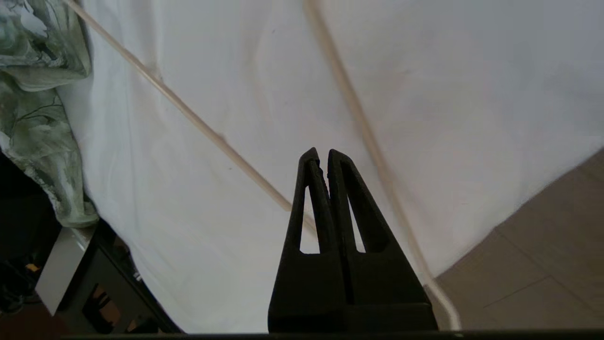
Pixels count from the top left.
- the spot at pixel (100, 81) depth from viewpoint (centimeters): 23.8
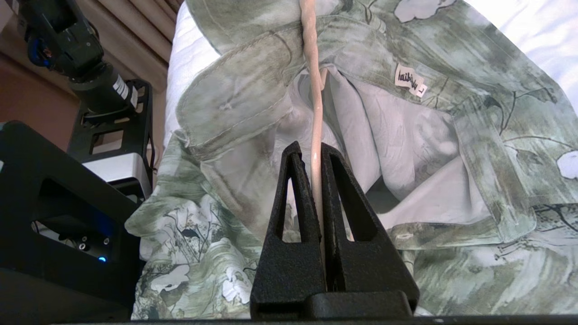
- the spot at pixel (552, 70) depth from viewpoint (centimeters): 28.8
